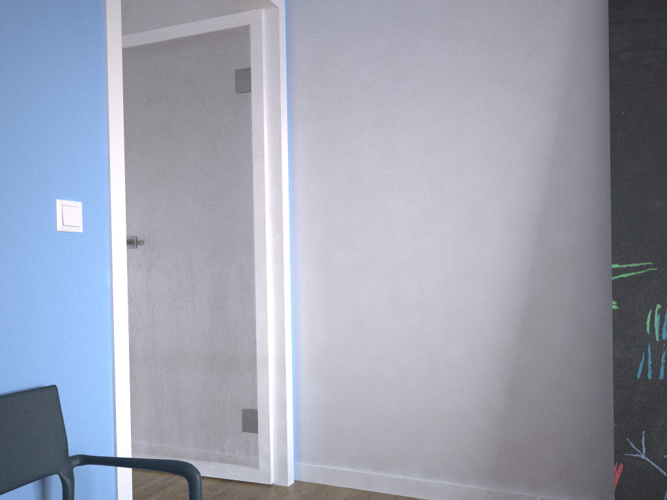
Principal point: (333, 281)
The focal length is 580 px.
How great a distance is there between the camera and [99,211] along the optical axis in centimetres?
158

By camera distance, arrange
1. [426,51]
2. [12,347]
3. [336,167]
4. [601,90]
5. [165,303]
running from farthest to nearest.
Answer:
[165,303] → [336,167] → [426,51] → [601,90] → [12,347]

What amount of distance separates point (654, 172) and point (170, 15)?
7.50ft

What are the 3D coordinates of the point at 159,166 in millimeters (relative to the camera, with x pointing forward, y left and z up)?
(2696, 814, 537)

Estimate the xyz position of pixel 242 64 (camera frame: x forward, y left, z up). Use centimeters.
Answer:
(253, 40, 95)

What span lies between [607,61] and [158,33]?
192 centimetres

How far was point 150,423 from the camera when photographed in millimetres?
2746

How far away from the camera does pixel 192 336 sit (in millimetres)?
2652

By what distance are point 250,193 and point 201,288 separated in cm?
49

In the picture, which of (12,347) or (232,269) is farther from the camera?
(232,269)

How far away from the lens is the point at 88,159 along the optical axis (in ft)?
5.07

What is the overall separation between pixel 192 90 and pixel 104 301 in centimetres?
139

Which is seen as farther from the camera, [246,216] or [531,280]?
[246,216]

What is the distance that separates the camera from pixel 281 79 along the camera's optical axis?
2.49 metres

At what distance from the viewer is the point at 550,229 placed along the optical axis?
2.14 metres

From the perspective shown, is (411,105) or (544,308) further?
(411,105)

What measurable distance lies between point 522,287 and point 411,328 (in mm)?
468

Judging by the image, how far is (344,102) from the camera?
2463 millimetres

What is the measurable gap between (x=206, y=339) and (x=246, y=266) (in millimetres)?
391

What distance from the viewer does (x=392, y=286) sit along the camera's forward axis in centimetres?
239

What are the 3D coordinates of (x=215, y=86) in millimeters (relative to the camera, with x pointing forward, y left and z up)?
(2582, 526, 876)

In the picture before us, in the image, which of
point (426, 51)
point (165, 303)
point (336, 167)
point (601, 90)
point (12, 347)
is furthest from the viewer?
point (165, 303)

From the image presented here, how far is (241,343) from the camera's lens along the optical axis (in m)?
2.57
